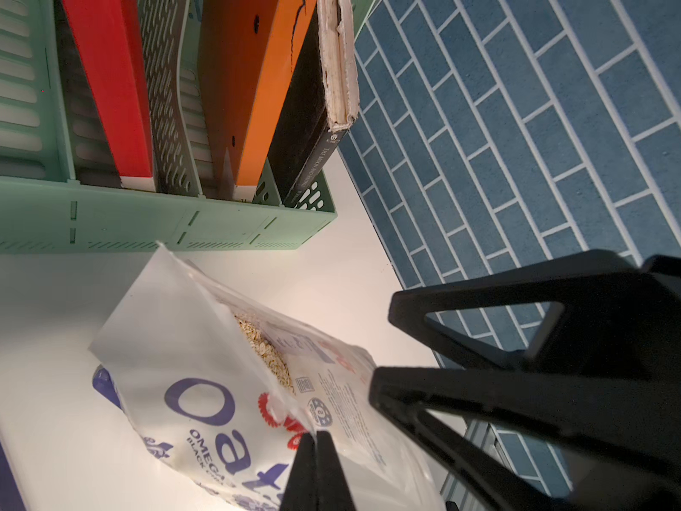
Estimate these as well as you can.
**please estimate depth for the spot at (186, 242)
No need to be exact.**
267 mm

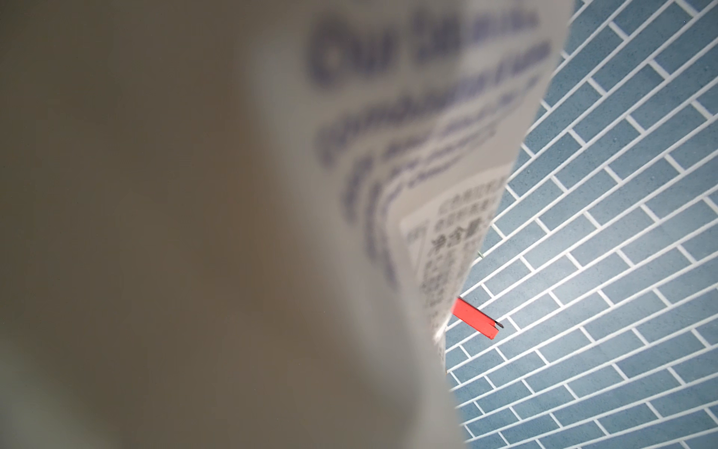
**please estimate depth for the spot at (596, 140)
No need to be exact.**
433 mm

